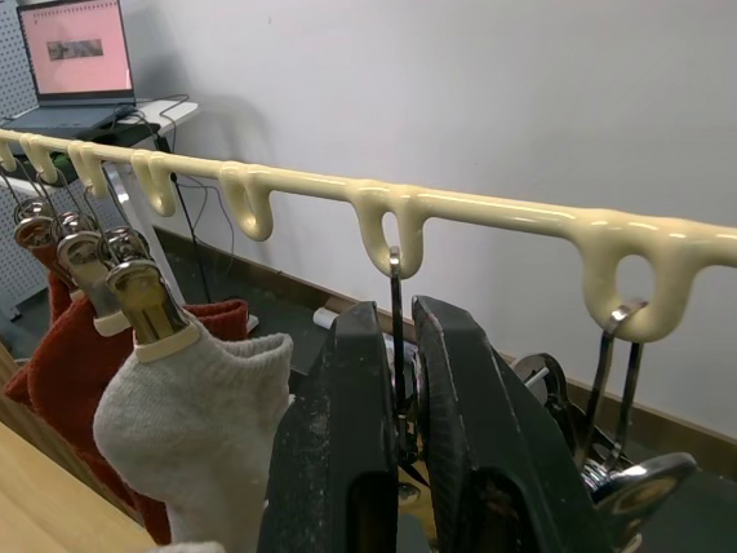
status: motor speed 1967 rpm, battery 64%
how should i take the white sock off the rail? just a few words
squeeze the clip open, don't yank
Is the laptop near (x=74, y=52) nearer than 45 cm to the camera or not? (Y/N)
N
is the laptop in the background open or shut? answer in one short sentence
the laptop is open with its screen on.
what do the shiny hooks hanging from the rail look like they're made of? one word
metal
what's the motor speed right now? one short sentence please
the motor speed is 1967 rpm.
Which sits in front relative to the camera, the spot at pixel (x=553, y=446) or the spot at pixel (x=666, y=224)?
spot at pixel (x=553, y=446)
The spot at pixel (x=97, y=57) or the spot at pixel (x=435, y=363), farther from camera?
spot at pixel (x=97, y=57)
